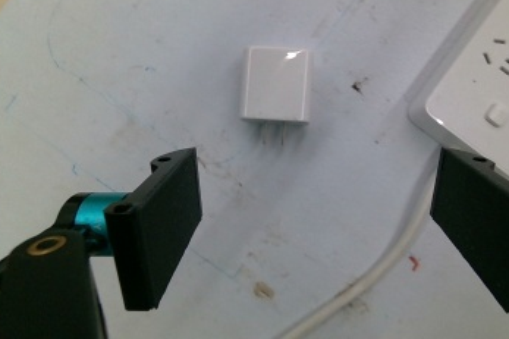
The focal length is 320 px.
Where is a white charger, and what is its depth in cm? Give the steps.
Position in the image: (276, 84)
Endpoints: (273, 121), (278, 46)
Span in pixels = √((278 − 273)² + (121 − 46)²) = 75 px
Real span ≈ 5.0 cm
Distance from the camera = focal length × real span / span in pixels = 320 × 5.0 / 75 = 21.3 cm
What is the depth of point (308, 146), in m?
0.234
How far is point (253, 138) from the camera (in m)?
0.234
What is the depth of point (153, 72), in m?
0.234
